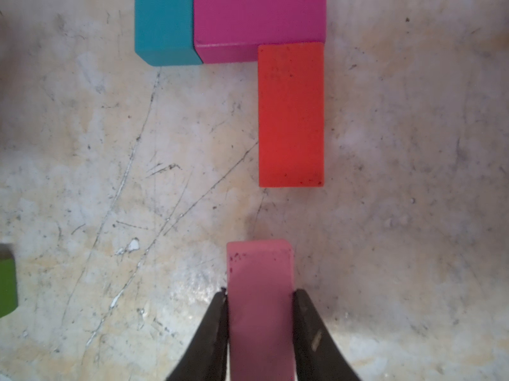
sideways offset of the red-orange block @ (291, 114) from fingertips ... 0.6 inches right
sensor-to-magenta block @ (258, 23) distance ... 3.8 inches
camera-to-red-orange block @ (291, 114) distance ... 3.8 inches
vertical aim offset for the magenta block @ (258, 23), gripper frame ... 4.2 inches up
